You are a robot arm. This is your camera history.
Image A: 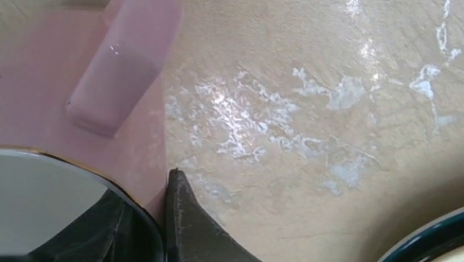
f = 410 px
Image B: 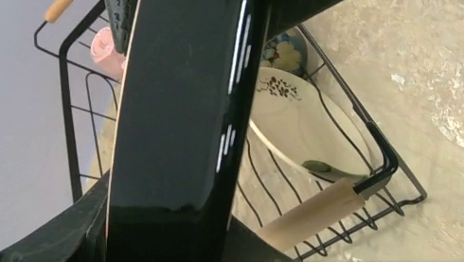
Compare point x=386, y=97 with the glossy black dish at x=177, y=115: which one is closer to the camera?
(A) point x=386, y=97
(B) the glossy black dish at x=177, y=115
B
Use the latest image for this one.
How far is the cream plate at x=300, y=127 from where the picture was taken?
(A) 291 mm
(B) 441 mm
B
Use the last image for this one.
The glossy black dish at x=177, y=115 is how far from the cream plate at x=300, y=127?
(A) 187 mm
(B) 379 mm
B
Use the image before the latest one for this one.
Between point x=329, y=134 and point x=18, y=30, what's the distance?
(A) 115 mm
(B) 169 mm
B
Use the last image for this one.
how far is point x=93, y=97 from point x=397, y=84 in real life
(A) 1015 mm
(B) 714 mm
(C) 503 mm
C
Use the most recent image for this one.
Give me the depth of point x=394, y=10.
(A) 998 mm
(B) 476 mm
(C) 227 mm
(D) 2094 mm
B
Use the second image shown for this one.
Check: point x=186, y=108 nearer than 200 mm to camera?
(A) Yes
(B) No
A
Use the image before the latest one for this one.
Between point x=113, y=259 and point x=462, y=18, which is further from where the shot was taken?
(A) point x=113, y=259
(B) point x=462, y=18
B
